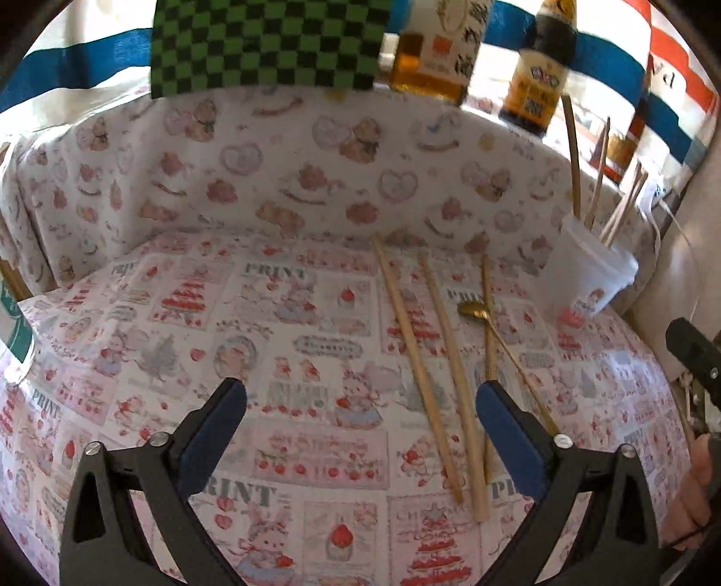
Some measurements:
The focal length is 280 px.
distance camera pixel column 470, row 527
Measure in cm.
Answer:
10.6 centimeters
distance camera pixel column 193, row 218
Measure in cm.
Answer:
22.9 centimeters
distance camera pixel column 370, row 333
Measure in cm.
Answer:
19.2 centimeters
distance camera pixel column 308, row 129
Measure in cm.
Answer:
17.9 centimeters
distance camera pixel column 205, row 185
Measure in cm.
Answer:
20.2 centimeters
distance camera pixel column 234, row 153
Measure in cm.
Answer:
18.4 centimeters
